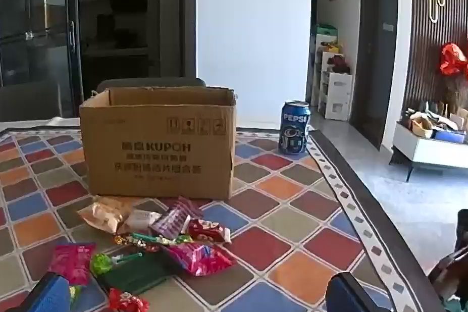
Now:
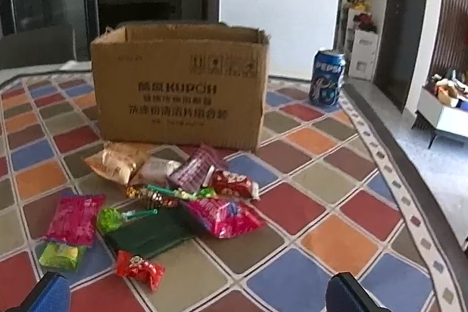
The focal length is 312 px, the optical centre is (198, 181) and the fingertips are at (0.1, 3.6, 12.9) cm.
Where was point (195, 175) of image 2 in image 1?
[173, 224]
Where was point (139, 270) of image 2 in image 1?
[129, 303]
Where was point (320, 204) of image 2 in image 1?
[286, 243]
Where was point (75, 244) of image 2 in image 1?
[72, 283]
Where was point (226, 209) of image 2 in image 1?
[201, 251]
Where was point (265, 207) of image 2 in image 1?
[236, 248]
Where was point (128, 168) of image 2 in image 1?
[115, 219]
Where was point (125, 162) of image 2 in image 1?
[113, 214]
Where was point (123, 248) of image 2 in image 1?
[114, 286]
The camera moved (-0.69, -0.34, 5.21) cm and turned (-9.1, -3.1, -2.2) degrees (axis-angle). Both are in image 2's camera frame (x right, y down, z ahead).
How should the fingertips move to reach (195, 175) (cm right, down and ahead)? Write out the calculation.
Same point in image 1: (173, 224)
Lens distortion: small
With the camera's turn undone = (173, 224) rotated by (9.1, 3.1, 2.2) degrees = (189, 173)
Disparity in x = 189 - 195 = -6 px, too small to triangulate
Depth ≈ 35.1 cm
Right of the camera = (x - centre x) · depth / focal length = (195 - 198) · 35.1 / 312 = -0.3 cm
Down from the camera = (y - centre y) · depth / focal length = (175 - 181) · 35.1 / 312 = -0.7 cm
From the fingertips = (right, down, depth) - fingertips = (-0.3, -0.7, 35.1) - (0.1, 3.6, 12.9) = (-0.4, -4.3, 22.2) cm
Would the fingertips close on that exact spot? no
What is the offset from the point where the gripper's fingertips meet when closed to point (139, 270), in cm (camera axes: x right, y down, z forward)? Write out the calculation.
Same point in image 1: (129, 303)
Lens distortion: too large to triangulate
Depth ≈ 24.3 cm
Right of the camera ≈ -4.7 cm
Down from the camera ≈ 7.2 cm
From the fingertips = (right, down, depth) - fingertips = (-4.7, 7.2, 24.3) - (0.1, 3.6, 12.9) = (-4.8, 3.6, 11.4) cm
Would the fingertips close on that exact spot? no
